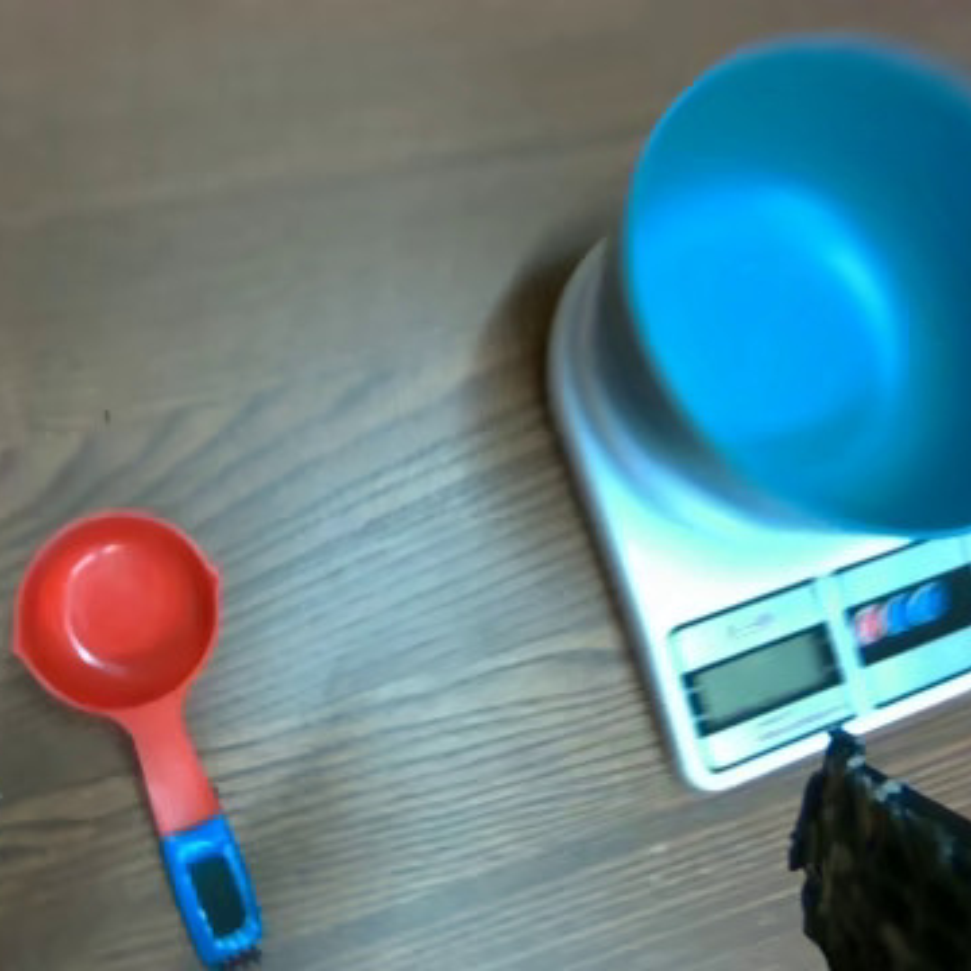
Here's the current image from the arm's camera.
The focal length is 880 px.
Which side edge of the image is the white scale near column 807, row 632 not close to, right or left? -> left
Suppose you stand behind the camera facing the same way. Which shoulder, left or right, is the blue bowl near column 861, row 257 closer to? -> right
